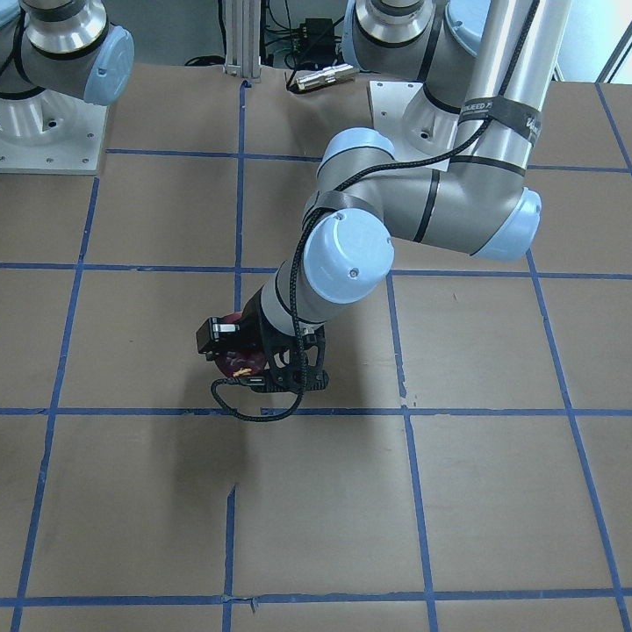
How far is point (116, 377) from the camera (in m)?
0.870
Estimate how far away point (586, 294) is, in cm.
98.4
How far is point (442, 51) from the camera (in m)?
0.947
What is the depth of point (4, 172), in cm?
104.3
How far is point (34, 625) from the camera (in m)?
0.710
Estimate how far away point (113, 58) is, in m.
0.891
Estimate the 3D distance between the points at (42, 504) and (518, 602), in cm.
60.3
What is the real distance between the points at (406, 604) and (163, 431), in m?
0.379
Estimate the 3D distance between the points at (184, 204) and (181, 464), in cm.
44.8
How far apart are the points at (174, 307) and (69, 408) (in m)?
0.211
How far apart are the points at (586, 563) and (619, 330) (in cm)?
36.7
